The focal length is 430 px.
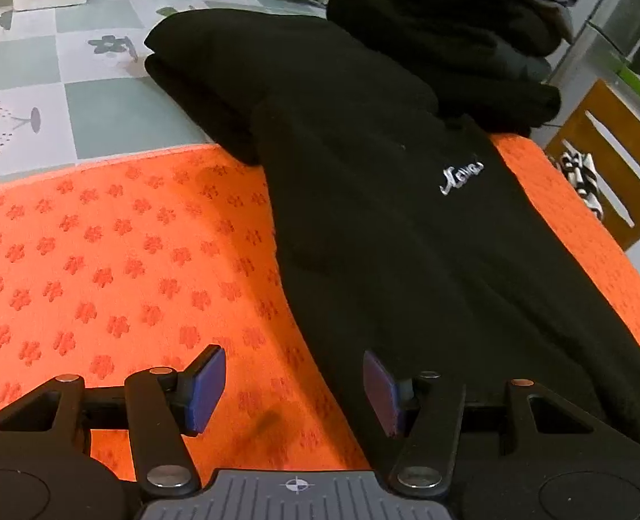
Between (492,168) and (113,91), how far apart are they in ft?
1.141

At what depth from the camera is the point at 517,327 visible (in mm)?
262

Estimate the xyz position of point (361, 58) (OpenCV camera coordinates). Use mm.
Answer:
(39, -181, 352)

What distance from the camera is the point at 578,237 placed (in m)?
0.439

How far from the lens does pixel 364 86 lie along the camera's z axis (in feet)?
1.037

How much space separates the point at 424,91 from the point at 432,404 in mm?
353

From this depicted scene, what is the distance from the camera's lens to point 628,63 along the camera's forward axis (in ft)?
4.126

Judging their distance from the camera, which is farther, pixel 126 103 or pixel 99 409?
pixel 126 103

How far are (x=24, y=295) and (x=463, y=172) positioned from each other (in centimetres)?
34.8

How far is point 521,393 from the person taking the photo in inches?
3.35

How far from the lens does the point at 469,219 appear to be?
32.2 cm

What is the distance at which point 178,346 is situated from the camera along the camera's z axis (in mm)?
187

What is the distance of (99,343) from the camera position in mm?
171

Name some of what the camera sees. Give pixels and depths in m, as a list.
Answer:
- small white logo [462,169]: 0.364 m
- orange patterned mat [46,265]: 0.182 m

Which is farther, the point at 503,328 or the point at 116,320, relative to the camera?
the point at 503,328

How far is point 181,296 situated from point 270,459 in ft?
0.299

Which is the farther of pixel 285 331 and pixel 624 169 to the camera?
pixel 624 169

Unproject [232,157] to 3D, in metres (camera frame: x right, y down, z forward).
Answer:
(-0.060, -0.071, 0.284)
